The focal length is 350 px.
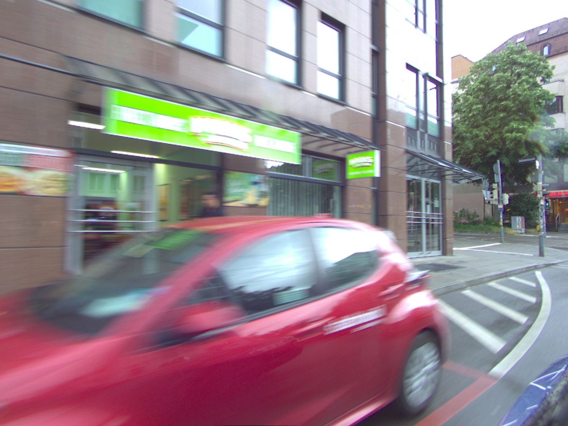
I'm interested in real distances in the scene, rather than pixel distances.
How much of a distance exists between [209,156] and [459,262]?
7.70m

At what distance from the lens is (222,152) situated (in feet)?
19.1

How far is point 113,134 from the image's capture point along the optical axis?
4.57 m

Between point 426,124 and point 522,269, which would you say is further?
point 426,124

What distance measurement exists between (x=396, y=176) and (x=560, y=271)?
5138mm

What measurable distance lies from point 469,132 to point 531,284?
2521 centimetres

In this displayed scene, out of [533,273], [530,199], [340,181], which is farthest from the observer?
[530,199]

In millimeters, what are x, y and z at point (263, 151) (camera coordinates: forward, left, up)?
(6267, 368, 1059)

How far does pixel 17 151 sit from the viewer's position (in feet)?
14.3

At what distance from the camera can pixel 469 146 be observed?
29723 mm

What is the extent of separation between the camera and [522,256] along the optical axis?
44.7ft

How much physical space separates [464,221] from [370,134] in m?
29.0

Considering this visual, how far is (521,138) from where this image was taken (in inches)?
1088

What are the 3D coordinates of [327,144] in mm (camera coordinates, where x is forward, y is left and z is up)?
(8118, -975, 1510)

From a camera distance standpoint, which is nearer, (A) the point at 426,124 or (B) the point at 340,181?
(B) the point at 340,181

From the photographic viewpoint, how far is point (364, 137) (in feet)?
29.0

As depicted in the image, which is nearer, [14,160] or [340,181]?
[14,160]

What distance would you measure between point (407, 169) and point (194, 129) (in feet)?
24.4

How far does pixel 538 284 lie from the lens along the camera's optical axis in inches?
324

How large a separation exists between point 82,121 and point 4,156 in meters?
1.87

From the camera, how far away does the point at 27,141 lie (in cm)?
441

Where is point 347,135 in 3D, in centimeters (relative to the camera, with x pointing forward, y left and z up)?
(760, -135, 158)

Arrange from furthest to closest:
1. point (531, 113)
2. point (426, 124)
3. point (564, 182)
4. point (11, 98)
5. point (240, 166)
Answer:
1. point (564, 182)
2. point (531, 113)
3. point (426, 124)
4. point (240, 166)
5. point (11, 98)
